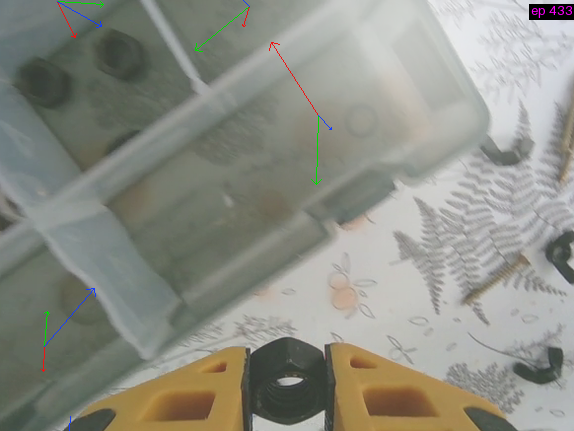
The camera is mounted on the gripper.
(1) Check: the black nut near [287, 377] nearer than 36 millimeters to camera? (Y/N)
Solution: N
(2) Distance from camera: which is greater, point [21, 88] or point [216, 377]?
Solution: point [21, 88]
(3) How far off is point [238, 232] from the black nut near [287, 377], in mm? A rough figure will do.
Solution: 105 millimeters
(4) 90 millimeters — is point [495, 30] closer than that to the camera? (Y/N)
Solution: N
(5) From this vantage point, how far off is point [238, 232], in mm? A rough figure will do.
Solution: 187 millimeters
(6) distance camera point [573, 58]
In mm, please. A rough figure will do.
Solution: 186 millimeters
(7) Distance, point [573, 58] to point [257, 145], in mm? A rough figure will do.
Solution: 156 millimeters
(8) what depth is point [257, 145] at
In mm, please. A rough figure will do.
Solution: 181 millimeters
